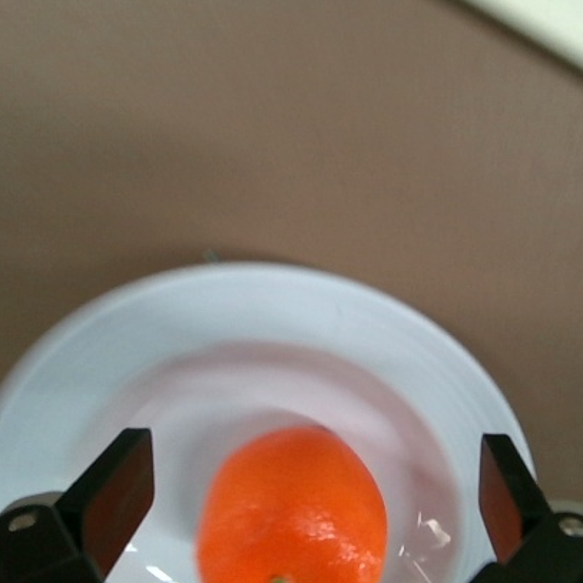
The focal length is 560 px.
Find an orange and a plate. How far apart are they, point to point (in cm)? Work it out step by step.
Orange: at (295, 512), depth: about 18.2 cm
Plate: at (212, 355), depth: about 22.0 cm
Gap across the image: about 5.8 cm
Depth gap = 22.0 - 18.2 = 3.8 cm
Distance = sqrt(gap across the image^2 + depth gap^2) = sqrt(5.8^2 + 3.8^2) = 6.9 cm
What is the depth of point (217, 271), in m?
0.202
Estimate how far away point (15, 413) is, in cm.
20.7
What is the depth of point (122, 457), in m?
0.131
